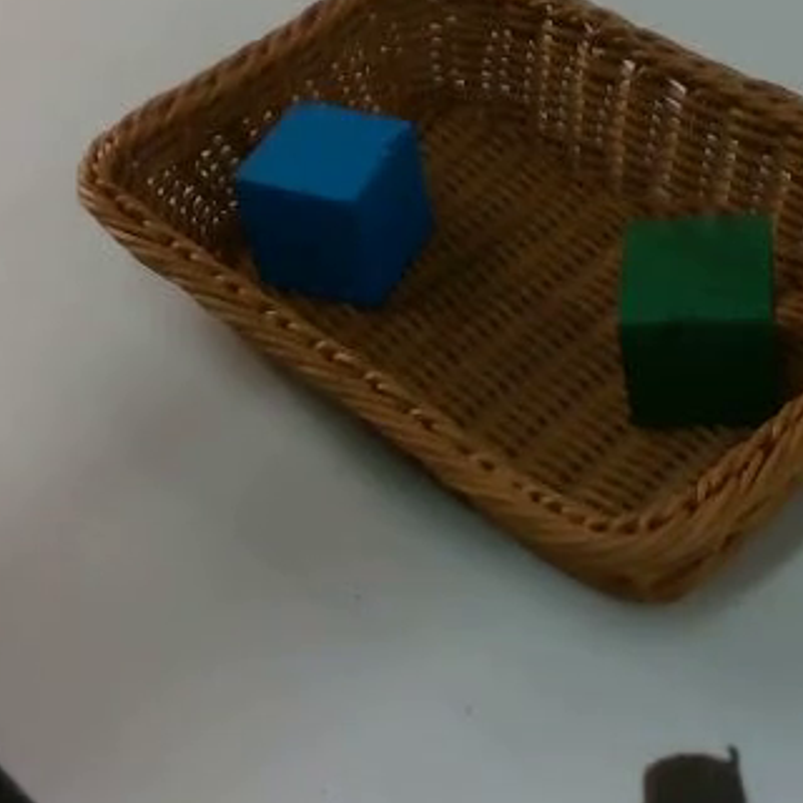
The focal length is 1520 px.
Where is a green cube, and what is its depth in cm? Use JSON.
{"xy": [698, 317], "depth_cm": 46.9}
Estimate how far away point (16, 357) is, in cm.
57.4
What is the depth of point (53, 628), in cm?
48.9
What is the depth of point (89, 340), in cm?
57.8
